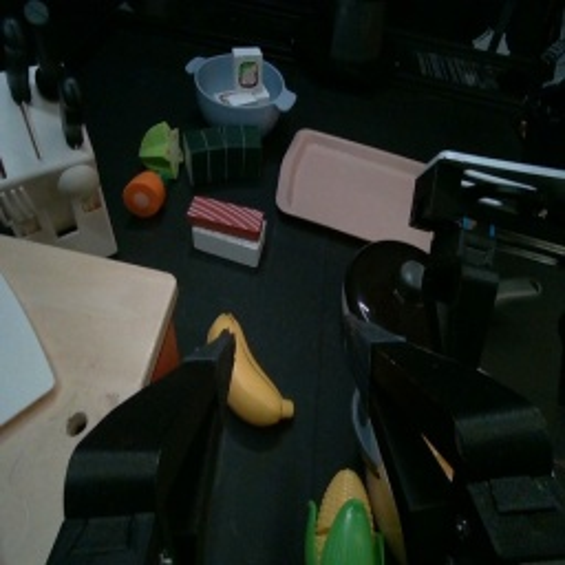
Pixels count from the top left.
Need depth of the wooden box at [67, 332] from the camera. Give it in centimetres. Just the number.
18.0
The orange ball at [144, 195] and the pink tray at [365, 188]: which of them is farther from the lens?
pink tray
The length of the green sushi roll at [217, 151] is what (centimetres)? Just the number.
9.3
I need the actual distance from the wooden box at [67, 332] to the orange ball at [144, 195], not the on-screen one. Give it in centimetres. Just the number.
22.2
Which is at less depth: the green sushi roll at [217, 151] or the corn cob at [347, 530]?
corn cob
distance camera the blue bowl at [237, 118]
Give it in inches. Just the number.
17.9
